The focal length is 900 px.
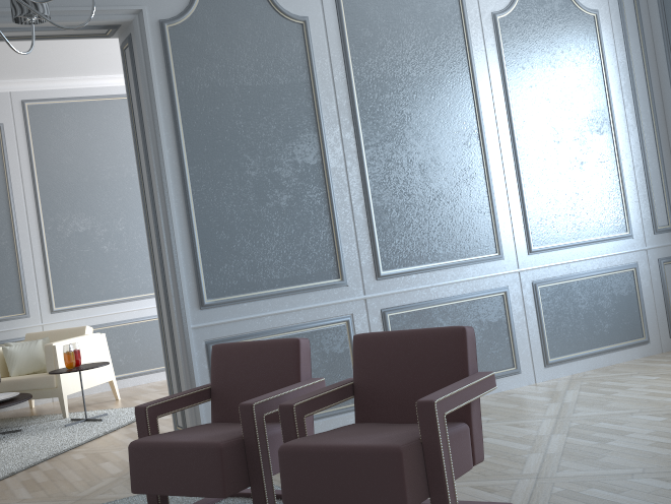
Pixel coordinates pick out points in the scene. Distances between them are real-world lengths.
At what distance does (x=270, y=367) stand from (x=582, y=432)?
145cm

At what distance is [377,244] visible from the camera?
486 centimetres

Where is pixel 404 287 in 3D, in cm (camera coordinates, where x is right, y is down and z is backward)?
(37, 19, -493)

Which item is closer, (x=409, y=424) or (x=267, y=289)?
(x=409, y=424)

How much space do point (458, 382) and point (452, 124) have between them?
8.38 feet

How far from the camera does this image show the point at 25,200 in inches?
297

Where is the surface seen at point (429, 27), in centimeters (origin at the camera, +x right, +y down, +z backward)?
(53, -127, -511)

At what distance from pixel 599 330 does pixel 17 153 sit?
492 cm

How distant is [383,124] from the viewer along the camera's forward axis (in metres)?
4.94

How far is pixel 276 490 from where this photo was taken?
3568 millimetres

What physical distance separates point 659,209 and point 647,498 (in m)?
3.21

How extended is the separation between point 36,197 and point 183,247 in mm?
3705

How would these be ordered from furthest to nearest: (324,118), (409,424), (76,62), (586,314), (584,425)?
1. (76,62)
2. (586,314)
3. (324,118)
4. (584,425)
5. (409,424)

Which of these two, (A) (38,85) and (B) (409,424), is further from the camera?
(A) (38,85)

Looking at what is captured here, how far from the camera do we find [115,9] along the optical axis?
429 cm

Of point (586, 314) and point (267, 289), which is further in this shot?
point (586, 314)

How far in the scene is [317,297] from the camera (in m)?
4.69

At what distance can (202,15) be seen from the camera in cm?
450

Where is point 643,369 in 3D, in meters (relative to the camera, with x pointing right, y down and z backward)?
(1.76, 0.67, -5.27)

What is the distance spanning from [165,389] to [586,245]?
3610 millimetres

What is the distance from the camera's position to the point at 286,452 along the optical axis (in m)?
2.78

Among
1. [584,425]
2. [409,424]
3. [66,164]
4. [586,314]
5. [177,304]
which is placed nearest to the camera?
[409,424]

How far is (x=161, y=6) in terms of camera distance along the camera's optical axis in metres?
4.41
